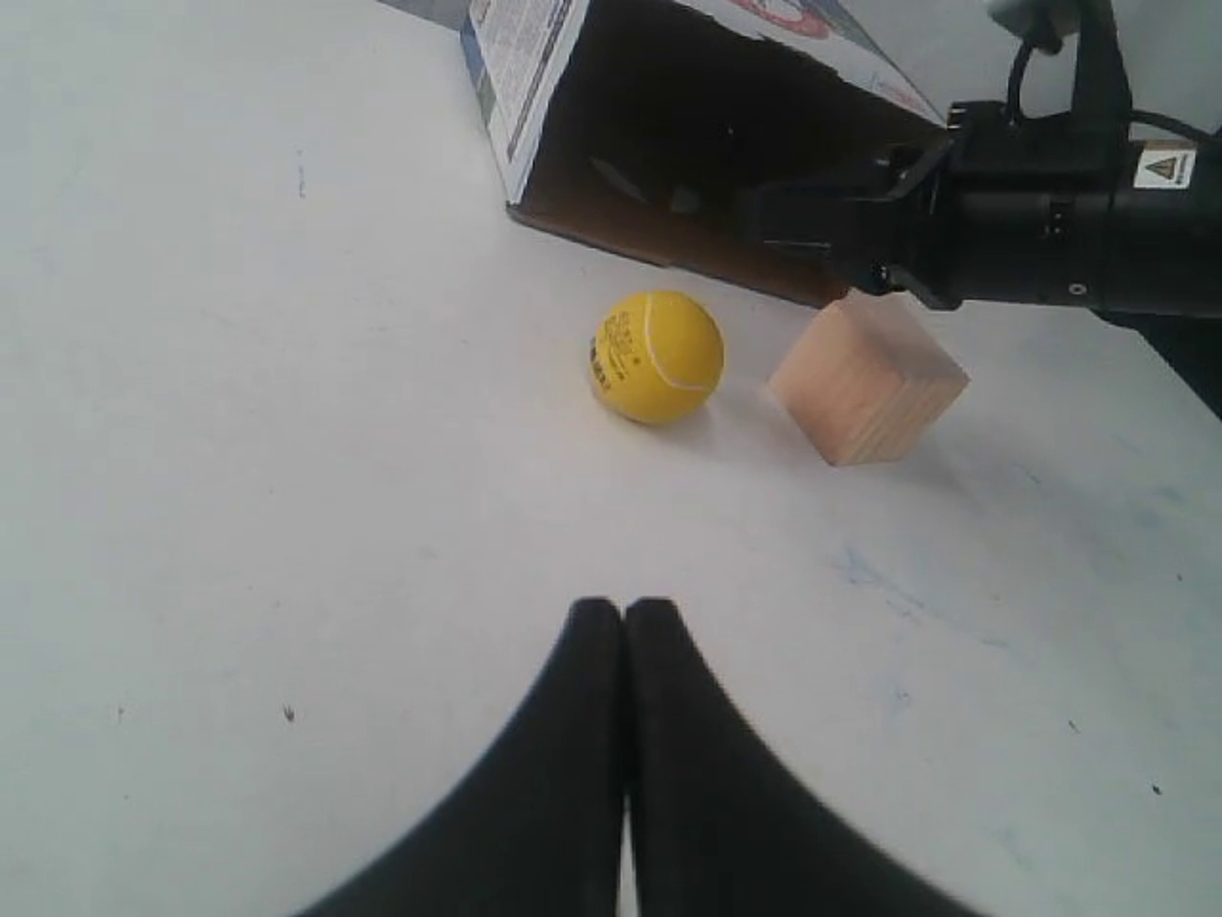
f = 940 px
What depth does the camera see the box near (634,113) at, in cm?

48.2 cm.

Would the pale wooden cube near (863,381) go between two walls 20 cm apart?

Yes.

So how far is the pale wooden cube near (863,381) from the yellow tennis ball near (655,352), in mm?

123 mm.

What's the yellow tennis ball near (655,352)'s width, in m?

0.058 m.

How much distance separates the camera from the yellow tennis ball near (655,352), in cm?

38.3 cm.

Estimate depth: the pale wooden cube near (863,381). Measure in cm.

45.0 cm.

